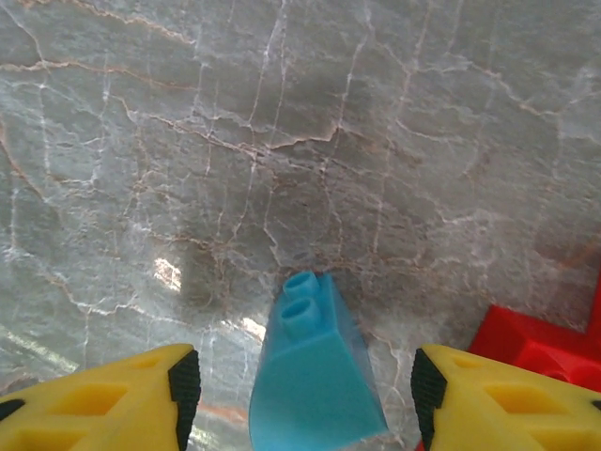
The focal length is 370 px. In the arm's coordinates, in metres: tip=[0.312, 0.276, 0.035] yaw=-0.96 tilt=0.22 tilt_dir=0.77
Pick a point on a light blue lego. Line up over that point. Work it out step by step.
Light blue lego: pixel (315, 399)
Spot straight below the gripper: (305, 360)
Gap right in the image ~ 0.004 m
Gap up in the image ~ 0.000 m
Image right, in the arm's axes = (cos(yaw), sin(yaw)) = (cos(-0.96), sin(-0.96)) = (0.574, -0.819)
Image up, in the arm's axes = (-sin(yaw), cos(yaw)) = (0.819, 0.574)
Move = gap right * image right + gap up * image up = 0.004 * (0.574, -0.819) + 0.000 * (0.819, 0.574) = (0.002, -0.003) m
New position = tip + move = (0.312, 0.276) + (0.002, -0.003) = (0.314, 0.273) m
Distance to move = sqrt(0.002**2 + (-0.003)**2) = 0.004 m
Lined up already (within 0.02 m)? 0.004 < 0.02, so yes
